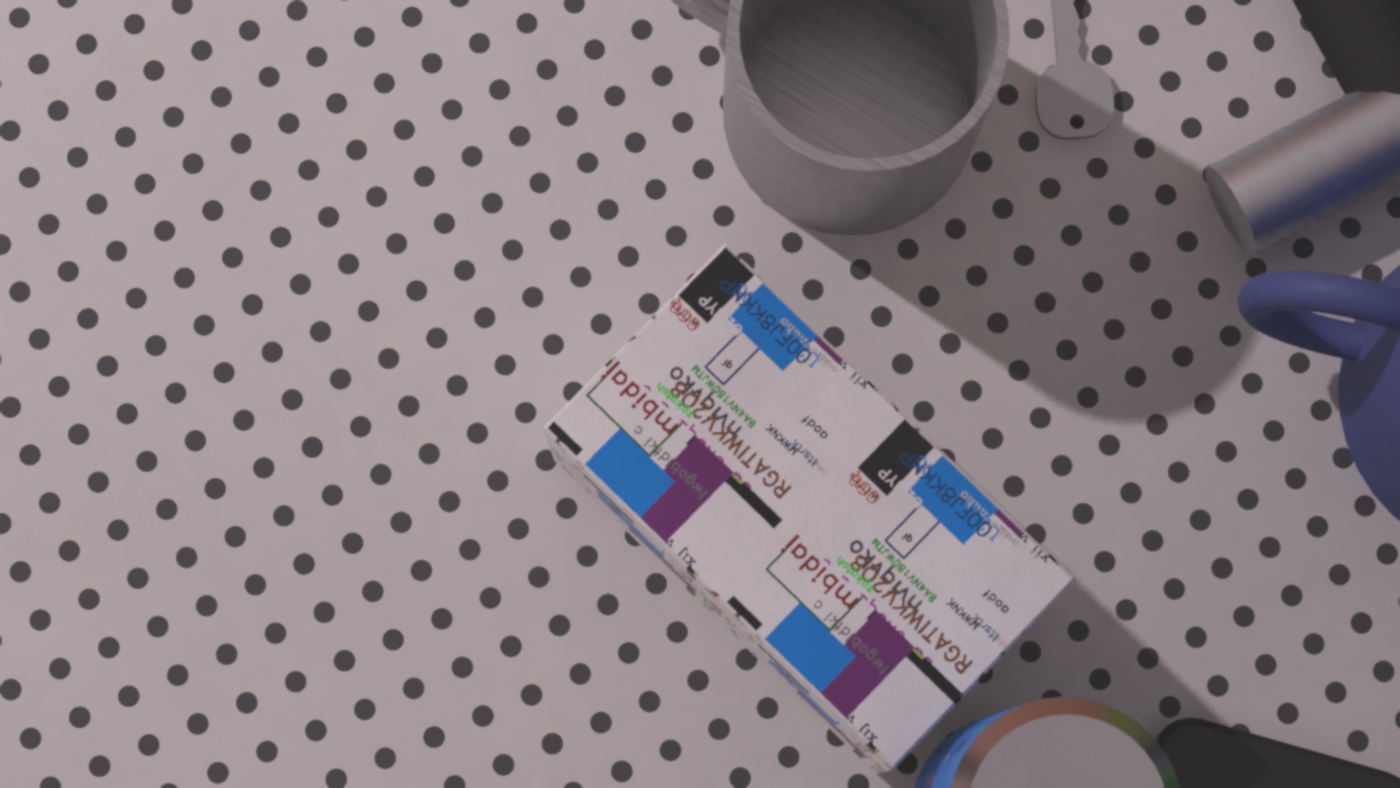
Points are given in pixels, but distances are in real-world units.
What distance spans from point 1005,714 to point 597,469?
124 millimetres

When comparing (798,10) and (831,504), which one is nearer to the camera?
(831,504)

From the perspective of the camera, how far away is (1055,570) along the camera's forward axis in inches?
31.74

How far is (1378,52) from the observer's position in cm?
87.5

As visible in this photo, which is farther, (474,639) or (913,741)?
(474,639)

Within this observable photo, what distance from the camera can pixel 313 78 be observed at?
0.899m

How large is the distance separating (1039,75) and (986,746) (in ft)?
0.748

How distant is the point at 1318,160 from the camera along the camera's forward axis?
2.856 feet

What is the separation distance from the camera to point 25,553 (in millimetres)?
882

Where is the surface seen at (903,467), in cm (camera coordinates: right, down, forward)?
(4.9, 1.8, 80.9)

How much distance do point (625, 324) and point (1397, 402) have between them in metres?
0.205

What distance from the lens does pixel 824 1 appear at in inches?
35.36

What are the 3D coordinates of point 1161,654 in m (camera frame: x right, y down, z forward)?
(0.122, 0.069, 0.880)

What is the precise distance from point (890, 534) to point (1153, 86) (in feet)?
0.550

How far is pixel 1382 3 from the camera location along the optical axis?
2.880ft

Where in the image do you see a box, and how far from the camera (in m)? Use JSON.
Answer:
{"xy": [804, 510], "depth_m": 0.808}

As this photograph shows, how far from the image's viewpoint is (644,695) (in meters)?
0.878

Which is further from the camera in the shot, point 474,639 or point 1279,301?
point 474,639
